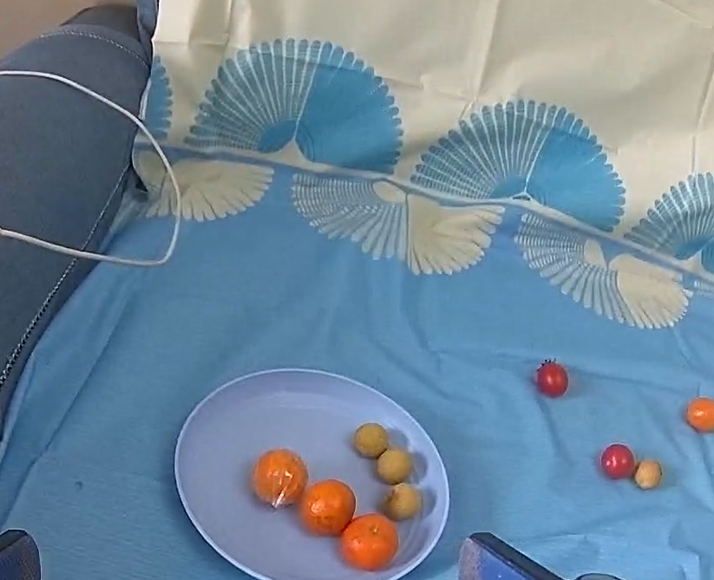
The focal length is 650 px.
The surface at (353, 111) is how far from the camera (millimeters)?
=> 765 millimetres
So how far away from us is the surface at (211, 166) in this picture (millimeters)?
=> 761 millimetres
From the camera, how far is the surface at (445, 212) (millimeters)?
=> 781 millimetres
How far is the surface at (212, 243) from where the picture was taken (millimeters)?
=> 665 millimetres
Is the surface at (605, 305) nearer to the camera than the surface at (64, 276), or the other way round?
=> the surface at (64, 276)
